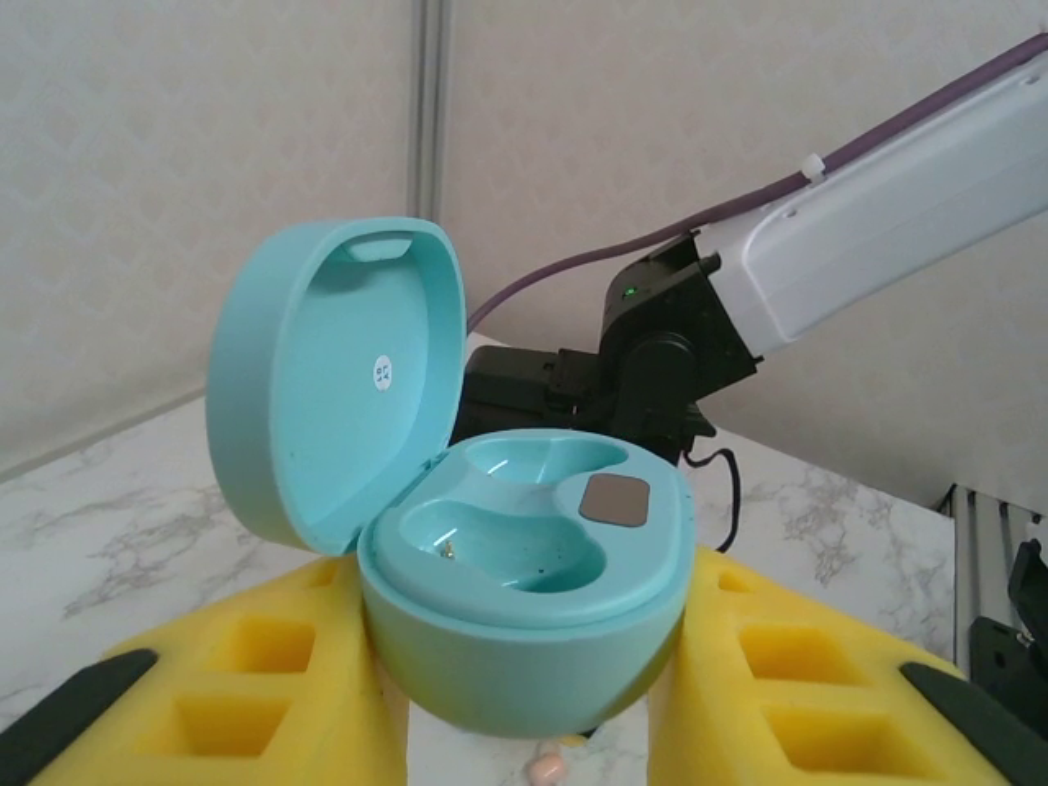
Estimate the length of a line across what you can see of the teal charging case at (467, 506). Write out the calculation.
Physical size ≈ 7.1 cm
Endpoints: (239, 273), (646, 689)
Apparent size = sqrt((646 - 239)^2 + (689 - 273)^2) = 582 px
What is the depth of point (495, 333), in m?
0.956
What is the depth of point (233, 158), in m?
0.641
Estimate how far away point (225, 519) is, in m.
0.522
